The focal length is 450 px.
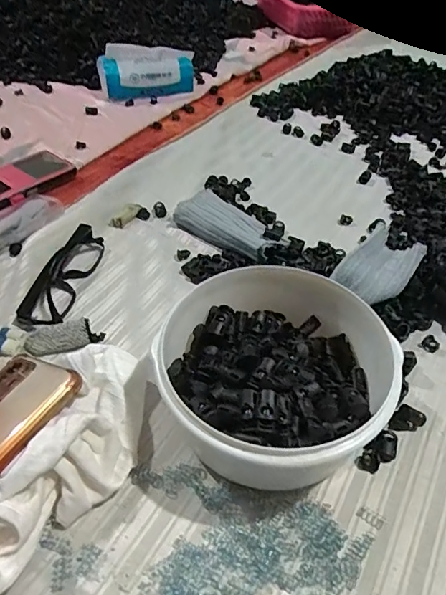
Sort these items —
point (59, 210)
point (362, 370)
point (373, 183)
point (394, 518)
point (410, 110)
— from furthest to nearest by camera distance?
point (410, 110), point (373, 183), point (59, 210), point (362, 370), point (394, 518)

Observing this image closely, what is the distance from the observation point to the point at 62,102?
80.7cm

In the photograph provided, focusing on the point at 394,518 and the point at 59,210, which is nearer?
the point at 394,518

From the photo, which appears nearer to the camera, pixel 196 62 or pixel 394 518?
pixel 394 518

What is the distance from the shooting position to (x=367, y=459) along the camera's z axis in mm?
322

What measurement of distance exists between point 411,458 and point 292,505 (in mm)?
98

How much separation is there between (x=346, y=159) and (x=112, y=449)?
524 mm

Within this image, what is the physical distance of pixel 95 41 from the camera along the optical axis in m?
0.889

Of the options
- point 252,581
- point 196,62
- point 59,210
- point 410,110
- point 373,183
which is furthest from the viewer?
point 196,62

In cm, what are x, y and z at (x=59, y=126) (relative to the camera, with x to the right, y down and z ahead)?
(-27.0, -28.3, 74.4)

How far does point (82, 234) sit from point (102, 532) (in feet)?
1.003

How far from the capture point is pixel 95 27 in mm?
902

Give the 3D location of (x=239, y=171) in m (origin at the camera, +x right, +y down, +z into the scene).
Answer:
(0.024, -0.176, 0.626)

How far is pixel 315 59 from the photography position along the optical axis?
1.020 meters

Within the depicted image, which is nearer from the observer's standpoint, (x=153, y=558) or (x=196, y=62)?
(x=153, y=558)

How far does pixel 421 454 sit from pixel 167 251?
0.312m

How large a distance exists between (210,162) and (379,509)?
493 mm

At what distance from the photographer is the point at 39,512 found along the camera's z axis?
0.906 ft

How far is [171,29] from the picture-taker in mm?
1001

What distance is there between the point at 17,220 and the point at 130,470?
0.321 m

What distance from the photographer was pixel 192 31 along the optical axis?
3.330ft

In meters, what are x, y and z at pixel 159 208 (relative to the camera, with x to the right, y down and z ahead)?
(-0.077, -0.108, 0.544)

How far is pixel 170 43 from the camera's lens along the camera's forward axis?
3.121 ft
